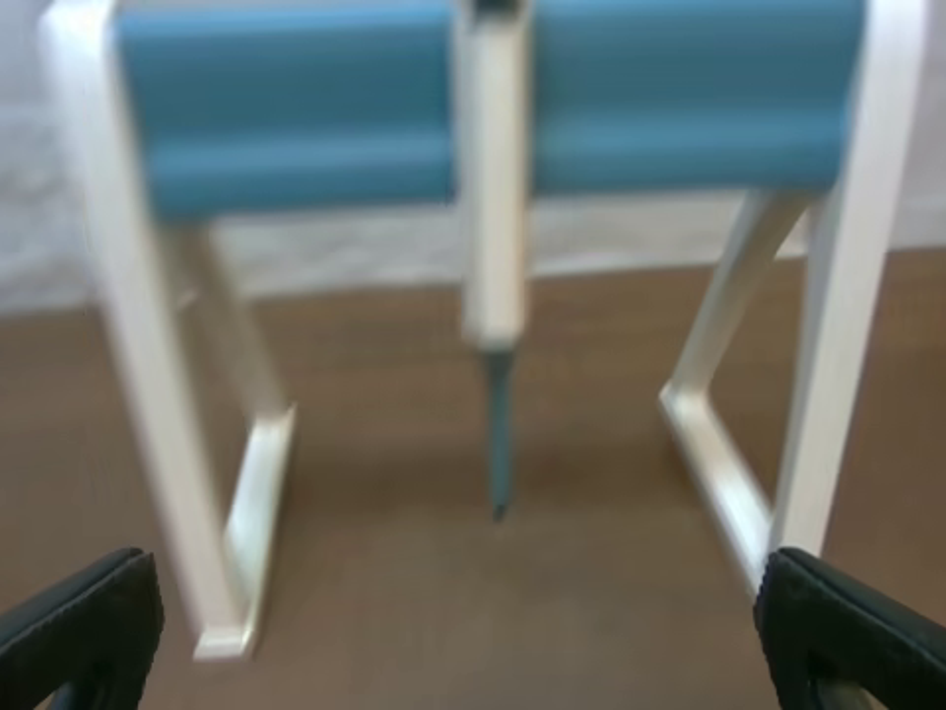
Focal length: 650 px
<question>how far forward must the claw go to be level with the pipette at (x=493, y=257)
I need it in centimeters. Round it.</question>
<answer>15 centimeters.</answer>
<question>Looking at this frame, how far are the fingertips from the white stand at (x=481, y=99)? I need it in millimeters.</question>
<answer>164 millimeters.</answer>
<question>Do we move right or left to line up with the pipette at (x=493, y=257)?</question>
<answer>Right.</answer>
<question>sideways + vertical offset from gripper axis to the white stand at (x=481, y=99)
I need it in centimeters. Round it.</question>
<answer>1 centimeter right, 5 centimeters up.</answer>
